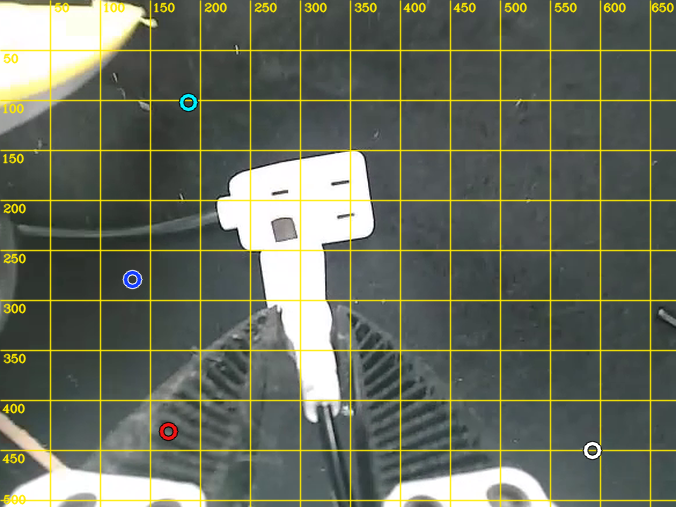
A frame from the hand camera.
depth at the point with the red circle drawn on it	88 mm
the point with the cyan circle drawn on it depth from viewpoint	192 mm
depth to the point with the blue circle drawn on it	212 mm
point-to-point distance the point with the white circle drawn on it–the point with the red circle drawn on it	213 mm
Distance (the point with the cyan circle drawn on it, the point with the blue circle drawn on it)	74 mm
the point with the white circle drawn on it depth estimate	236 mm
